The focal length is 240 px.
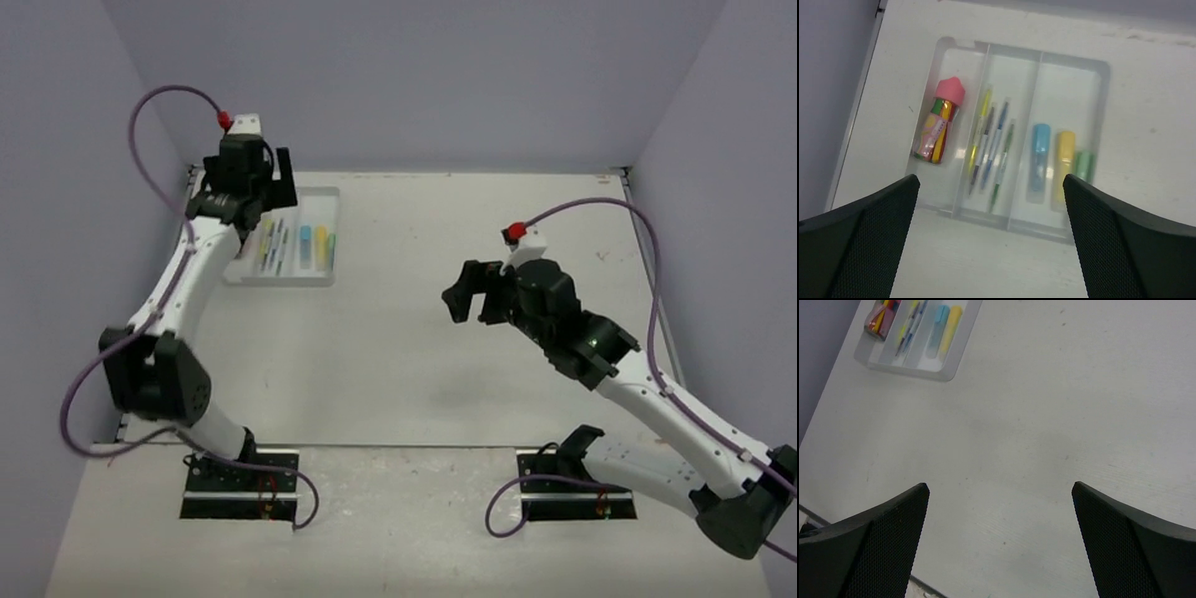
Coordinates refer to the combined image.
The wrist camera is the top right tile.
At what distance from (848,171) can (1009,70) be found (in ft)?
1.034

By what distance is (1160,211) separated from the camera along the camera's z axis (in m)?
0.365

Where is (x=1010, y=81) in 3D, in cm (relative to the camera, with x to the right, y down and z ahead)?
(1.4, -11.6, 40.2)

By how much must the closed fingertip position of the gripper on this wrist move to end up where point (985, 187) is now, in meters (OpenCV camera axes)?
(-0.017, 0.033, 0.232)

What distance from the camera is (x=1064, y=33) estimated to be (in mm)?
411

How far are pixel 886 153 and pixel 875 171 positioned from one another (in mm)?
37

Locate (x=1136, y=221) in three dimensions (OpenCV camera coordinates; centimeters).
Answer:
(4.4, 2.3, 7.8)

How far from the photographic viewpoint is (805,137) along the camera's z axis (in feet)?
1.199

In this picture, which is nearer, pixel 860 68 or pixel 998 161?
pixel 998 161

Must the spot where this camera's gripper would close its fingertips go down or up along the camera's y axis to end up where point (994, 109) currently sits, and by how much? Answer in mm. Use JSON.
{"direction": "up", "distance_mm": 92}

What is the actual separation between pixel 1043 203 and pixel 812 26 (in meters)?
0.426

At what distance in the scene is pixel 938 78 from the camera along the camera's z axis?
0.407 meters

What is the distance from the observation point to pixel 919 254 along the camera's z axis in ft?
1.228

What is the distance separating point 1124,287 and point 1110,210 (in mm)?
25

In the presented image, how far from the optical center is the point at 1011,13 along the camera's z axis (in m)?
0.421

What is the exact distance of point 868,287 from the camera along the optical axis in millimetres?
95

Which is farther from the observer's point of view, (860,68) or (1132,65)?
(860,68)

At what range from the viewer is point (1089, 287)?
11.0 centimetres

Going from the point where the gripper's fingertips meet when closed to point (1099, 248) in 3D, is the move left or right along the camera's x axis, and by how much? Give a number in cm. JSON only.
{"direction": "right", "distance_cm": 4.8}

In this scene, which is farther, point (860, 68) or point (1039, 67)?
point (860, 68)

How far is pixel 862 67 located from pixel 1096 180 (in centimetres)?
44.9

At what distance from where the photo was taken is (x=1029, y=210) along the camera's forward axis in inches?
14.66

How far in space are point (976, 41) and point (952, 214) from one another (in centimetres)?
29.0

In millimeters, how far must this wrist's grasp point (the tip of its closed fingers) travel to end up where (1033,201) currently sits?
239

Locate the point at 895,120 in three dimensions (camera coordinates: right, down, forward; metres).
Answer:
(-0.178, -0.052, 0.404)
